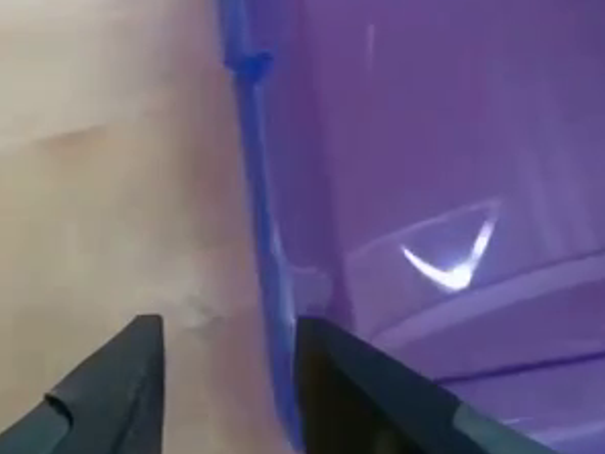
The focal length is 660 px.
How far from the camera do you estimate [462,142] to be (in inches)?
7.00

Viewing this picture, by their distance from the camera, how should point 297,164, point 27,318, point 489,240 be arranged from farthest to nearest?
point 489,240 > point 297,164 > point 27,318

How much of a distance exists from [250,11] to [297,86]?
21 millimetres

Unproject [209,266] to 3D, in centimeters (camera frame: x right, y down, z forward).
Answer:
(-2.1, 0.9, 14.6)

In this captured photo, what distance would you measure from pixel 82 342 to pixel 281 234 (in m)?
0.051

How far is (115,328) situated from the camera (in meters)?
0.135

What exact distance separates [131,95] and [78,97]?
0.012 metres

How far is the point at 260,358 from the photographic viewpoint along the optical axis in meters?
0.150

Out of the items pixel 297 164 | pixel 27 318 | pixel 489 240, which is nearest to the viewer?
pixel 27 318

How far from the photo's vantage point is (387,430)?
72mm

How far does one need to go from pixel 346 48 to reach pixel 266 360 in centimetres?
7.7

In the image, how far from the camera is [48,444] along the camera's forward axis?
0.195 feet

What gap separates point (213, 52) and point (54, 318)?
0.070 meters

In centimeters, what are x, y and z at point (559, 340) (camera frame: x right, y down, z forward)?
(6.6, 3.0, 18.8)

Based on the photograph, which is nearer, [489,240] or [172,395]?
[172,395]

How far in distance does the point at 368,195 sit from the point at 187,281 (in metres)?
0.050

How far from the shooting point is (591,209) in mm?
195

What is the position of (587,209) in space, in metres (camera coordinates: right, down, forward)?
(0.075, -0.005, 0.195)

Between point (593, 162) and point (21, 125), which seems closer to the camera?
point (21, 125)

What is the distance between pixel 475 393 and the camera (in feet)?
0.572

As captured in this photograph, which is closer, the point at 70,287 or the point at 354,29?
the point at 70,287

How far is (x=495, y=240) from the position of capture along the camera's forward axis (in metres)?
0.180

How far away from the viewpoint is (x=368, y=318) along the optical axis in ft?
0.530
